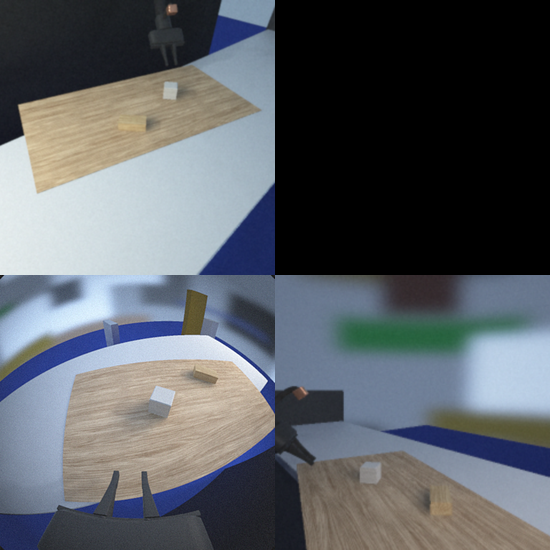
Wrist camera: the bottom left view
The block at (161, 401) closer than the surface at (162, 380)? yes
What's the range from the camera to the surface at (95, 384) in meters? 0.306 m
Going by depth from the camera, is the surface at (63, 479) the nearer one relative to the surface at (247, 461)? yes
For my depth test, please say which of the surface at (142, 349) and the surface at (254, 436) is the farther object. the surface at (142, 349)
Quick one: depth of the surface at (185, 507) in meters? 0.655 m
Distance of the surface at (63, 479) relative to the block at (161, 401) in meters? 0.235 m
